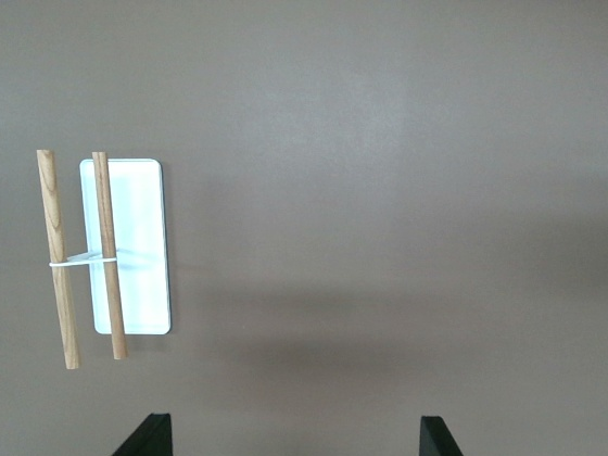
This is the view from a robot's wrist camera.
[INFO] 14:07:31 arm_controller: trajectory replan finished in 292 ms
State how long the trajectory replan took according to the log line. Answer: 292 ms
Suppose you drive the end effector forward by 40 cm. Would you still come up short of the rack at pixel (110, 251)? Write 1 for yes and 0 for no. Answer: 0
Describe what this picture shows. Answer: A stand-like object with a white rectangular base and two light brown rods sits on the left of a plain grey-brown surface, with two dark gripper tips at the bottom edge.
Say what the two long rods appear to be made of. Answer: They appear to be made of wood.
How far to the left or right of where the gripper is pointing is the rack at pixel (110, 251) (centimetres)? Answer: Approximately 23.4 cm to the left.
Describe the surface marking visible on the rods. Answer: The rods have a natural grain pattern with darker streaks running along them.
